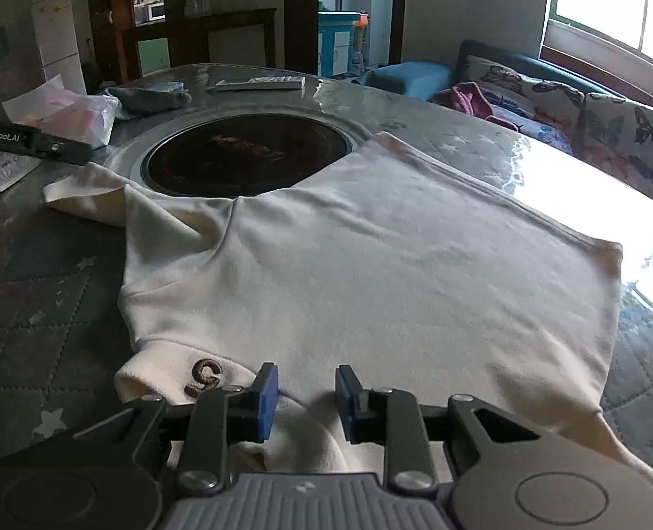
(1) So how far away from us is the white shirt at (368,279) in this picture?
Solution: 22.7 centimetres.
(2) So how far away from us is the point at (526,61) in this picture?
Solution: 140.5 centimetres.
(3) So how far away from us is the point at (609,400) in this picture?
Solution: 16.4 centimetres.
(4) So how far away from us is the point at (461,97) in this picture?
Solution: 132.7 centimetres.
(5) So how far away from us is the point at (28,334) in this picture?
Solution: 18.3 centimetres.
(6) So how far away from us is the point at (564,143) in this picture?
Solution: 131.6 centimetres.
